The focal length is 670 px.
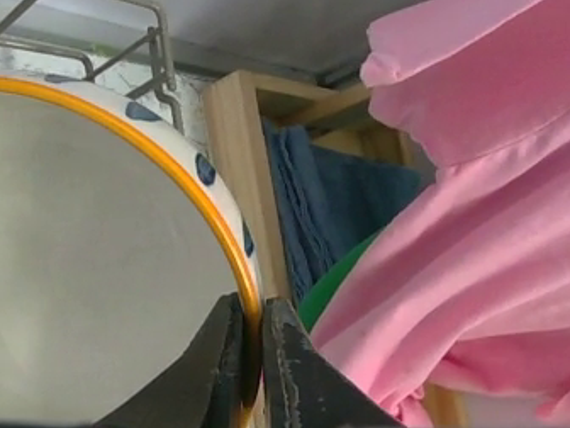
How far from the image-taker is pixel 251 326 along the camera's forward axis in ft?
0.35

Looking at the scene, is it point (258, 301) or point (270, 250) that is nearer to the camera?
point (258, 301)

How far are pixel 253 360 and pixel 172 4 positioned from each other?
18.54 inches

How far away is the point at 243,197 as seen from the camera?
524mm

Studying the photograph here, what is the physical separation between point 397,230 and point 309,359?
31.6 cm

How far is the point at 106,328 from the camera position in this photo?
176 millimetres

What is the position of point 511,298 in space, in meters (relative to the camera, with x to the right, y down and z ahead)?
(0.146, 0.054, 0.437)

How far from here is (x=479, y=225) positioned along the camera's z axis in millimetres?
383

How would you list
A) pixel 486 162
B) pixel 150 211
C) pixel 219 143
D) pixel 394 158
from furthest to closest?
pixel 394 158
pixel 219 143
pixel 486 162
pixel 150 211

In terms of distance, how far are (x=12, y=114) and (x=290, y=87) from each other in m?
0.43

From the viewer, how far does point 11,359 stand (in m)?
0.17

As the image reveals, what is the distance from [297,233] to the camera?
516 millimetres

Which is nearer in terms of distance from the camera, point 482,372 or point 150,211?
point 150,211

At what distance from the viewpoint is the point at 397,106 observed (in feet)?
1.36

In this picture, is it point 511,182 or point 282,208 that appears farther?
point 282,208

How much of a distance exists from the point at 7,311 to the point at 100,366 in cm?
2.9

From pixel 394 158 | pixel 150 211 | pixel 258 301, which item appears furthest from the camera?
pixel 394 158

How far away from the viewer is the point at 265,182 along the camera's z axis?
0.52m

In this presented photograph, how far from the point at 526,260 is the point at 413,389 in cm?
15.0

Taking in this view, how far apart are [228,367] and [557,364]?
0.52 metres

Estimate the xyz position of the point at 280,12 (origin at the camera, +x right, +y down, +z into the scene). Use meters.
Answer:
(-0.004, -0.174, 0.572)

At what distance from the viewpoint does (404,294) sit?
41.1 cm

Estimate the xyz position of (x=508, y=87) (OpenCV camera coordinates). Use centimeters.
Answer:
(11.5, -6.5, 34.7)
